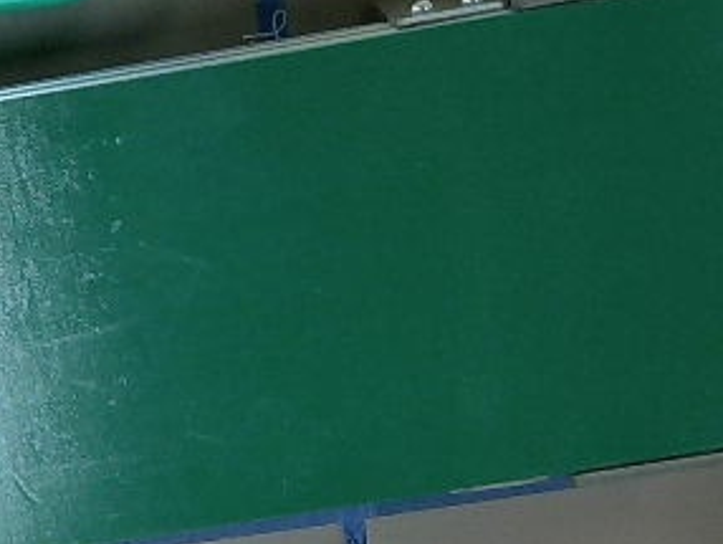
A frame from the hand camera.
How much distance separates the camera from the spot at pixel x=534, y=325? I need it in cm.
Maybe 36.8 centimeters.
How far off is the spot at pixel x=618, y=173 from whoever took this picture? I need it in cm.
Approximately 35.4 centimeters.
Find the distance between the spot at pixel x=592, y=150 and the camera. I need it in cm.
Around 35.1 centimeters.
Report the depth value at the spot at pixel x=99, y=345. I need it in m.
Maybe 0.362 meters.
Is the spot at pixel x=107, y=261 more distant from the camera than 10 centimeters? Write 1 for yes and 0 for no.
1
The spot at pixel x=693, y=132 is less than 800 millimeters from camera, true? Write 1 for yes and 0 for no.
1
